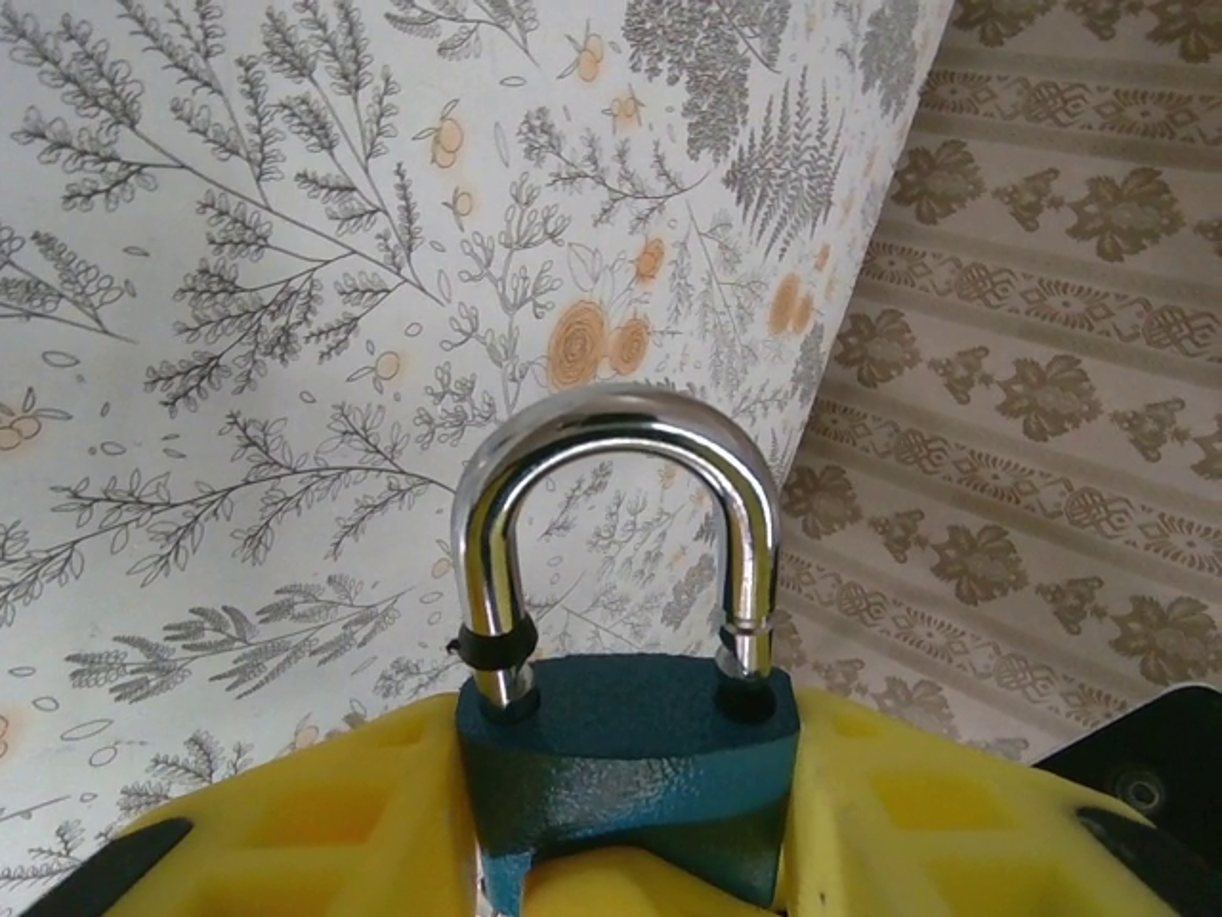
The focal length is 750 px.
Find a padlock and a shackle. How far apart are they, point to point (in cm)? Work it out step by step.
Padlock: at (655, 753), depth ≈ 7.5 cm
Shackle: at (587, 421), depth ≈ 6.9 cm
Offset in the image plane ≈ 3.4 cm
Depth offset = 7.5 - 6.9 = 0.6 cm
Distance = √(offset in the image plane² + depth offset²) = √(3.4² + 0.6²) = 3.5 cm
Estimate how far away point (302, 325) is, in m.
0.20
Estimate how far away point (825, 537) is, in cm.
65.6
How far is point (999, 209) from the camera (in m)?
0.58
